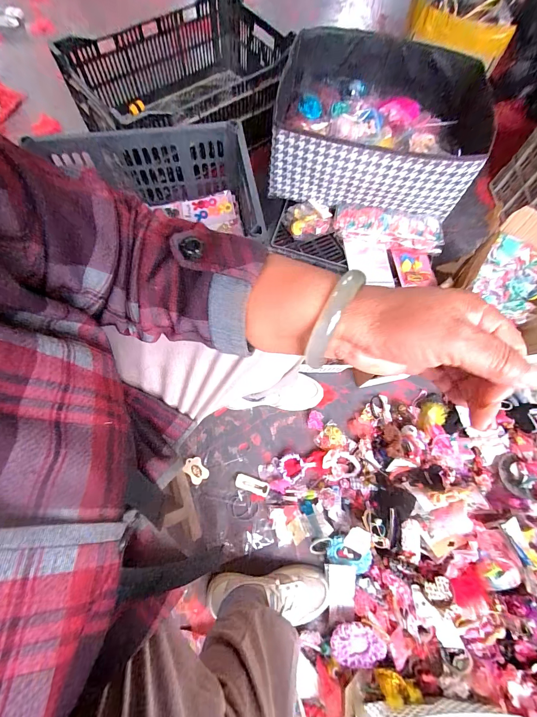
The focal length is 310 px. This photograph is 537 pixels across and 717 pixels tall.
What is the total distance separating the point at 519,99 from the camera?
109.6cm

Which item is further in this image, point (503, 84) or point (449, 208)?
point (503, 84)

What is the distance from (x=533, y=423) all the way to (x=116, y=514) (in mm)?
899

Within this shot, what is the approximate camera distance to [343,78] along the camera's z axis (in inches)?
28.13

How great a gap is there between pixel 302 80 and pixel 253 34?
50.9 centimetres

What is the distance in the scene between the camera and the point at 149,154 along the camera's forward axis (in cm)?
76.4

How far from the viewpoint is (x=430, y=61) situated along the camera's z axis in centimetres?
69.0

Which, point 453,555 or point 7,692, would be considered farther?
point 453,555

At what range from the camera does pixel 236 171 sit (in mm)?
809

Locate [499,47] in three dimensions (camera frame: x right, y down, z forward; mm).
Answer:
(686, -922, 927)

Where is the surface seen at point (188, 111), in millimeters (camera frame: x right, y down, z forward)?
(-225, -693, 876)

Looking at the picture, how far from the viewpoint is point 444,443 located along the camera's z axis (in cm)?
69.7

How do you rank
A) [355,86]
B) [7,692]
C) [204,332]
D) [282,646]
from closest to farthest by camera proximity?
[7,692]
[204,332]
[282,646]
[355,86]

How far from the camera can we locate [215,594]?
596 mm

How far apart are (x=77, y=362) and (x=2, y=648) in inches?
5.56

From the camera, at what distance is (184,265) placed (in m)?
0.223

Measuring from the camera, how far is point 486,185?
1.045m

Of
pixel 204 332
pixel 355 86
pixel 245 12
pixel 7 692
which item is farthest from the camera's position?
pixel 245 12

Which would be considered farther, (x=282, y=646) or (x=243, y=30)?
(x=243, y=30)

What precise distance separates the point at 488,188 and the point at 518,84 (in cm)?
37.4

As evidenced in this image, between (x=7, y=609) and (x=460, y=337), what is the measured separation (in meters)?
0.261

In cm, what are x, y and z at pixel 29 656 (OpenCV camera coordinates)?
(-11.0, 13.8, 14.5)

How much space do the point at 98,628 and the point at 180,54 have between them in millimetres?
1631
